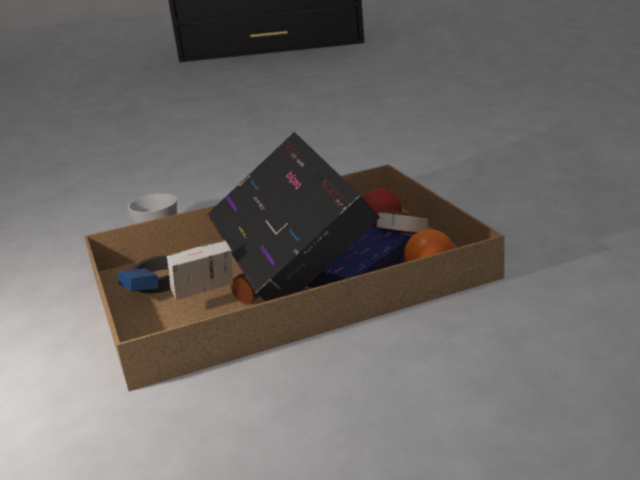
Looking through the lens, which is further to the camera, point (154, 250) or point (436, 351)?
point (154, 250)

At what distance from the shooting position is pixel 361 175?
4.907 feet

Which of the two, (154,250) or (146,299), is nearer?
(146,299)

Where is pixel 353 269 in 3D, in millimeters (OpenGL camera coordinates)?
(53, -47, -1194)

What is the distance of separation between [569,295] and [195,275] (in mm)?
566

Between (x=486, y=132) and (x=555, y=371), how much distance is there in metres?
1.00

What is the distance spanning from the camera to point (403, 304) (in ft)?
3.77

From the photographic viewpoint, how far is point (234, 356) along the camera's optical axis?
1.07m

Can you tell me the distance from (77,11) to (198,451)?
13.190ft

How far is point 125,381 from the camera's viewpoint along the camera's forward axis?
1047 millimetres

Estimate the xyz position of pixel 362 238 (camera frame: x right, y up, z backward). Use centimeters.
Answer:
(7.3, 0.3, -129.3)

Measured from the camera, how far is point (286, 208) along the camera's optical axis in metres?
1.18

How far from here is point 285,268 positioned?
43.11 inches

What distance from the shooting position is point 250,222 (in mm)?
1212

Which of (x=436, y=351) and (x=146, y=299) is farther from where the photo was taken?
(x=146, y=299)

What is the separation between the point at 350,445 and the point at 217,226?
506 millimetres

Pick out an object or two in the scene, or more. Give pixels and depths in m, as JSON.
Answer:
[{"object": "block", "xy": [138, 279], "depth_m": 1.197}]

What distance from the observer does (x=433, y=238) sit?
1.18 meters
